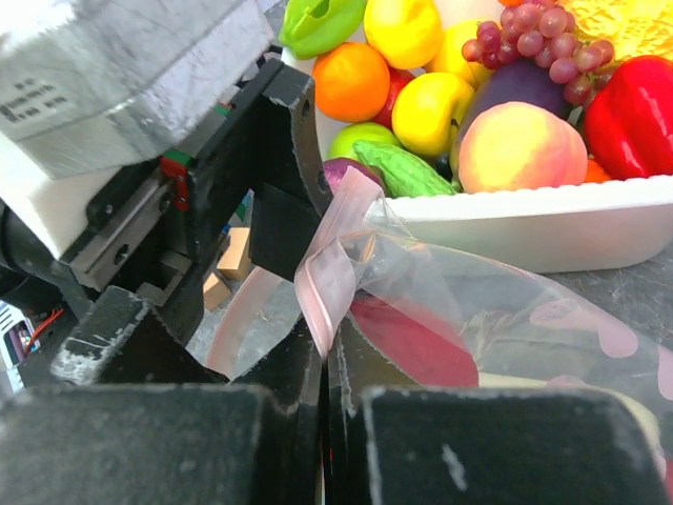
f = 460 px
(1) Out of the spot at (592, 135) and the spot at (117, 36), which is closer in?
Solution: the spot at (117, 36)
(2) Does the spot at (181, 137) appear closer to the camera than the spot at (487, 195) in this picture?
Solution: yes
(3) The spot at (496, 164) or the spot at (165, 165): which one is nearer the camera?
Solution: the spot at (165, 165)
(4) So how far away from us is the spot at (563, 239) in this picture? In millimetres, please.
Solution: around 312 mm
